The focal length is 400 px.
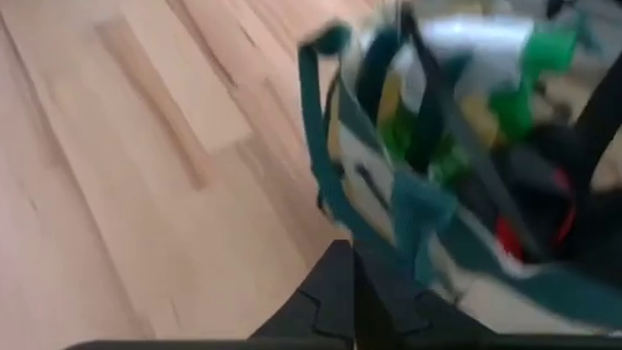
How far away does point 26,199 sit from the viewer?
0.28 m

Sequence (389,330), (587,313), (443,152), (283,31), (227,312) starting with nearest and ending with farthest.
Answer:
(389,330)
(587,313)
(443,152)
(227,312)
(283,31)

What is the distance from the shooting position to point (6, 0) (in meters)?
0.38

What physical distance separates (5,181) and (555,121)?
1.133ft

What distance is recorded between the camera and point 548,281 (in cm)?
14.3

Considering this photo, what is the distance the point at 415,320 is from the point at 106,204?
0.28 m

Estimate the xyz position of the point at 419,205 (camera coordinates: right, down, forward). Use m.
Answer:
(0.041, 0.012, 0.154)

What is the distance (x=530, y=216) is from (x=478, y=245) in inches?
1.04

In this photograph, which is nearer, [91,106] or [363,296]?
[363,296]

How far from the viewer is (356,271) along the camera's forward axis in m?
0.08

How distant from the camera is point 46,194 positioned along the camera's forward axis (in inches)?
11.33

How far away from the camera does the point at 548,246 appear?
0.15m

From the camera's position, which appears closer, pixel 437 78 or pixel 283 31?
pixel 437 78

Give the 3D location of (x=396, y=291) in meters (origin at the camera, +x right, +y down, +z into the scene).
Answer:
(0.016, 0.021, 0.074)

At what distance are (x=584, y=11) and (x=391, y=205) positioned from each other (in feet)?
7.41

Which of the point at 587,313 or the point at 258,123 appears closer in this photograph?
the point at 587,313

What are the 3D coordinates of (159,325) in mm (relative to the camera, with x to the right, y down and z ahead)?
(-96, 96, 253)

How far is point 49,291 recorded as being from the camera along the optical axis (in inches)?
10.07

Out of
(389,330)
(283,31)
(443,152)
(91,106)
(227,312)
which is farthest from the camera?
(283,31)

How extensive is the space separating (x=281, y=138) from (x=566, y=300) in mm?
236

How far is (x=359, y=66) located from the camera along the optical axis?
0.19 meters

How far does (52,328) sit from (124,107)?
17.4 cm

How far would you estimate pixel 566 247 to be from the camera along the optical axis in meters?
0.15
